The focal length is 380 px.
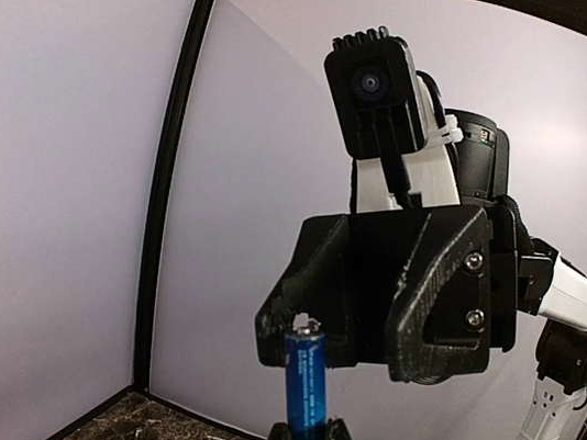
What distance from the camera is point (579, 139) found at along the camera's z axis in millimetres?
559

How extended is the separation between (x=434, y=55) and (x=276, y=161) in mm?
365

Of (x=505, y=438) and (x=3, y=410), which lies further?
(x=505, y=438)

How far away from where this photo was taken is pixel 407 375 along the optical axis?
83mm

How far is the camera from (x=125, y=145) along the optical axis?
65.1 centimetres

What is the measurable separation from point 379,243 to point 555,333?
0.392 m

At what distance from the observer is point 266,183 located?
720 millimetres

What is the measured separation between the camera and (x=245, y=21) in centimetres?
71.6

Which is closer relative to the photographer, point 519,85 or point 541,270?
point 541,270

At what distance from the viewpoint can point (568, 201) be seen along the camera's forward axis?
572 mm

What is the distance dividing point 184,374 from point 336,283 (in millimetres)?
762

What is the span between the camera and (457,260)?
0.112m

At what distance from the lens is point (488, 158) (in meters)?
0.222

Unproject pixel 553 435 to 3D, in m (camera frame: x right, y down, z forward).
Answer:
(0.338, 0.276, 0.352)

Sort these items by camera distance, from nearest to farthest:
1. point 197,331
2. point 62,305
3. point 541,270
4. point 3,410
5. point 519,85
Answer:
point 541,270
point 3,410
point 62,305
point 519,85
point 197,331

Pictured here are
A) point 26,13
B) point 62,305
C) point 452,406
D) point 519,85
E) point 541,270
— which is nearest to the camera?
point 541,270

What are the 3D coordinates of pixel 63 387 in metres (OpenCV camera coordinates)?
(-0.424, 0.302, 0.554)

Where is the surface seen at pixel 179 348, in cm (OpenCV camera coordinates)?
(-25.7, 28.6, 78.7)

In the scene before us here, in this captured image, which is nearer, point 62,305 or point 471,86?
point 62,305

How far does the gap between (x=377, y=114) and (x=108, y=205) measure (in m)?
0.615

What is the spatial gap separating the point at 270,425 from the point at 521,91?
850 millimetres

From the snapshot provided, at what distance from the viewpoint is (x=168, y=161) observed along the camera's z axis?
75.8 cm

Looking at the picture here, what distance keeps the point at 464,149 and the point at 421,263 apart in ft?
0.460
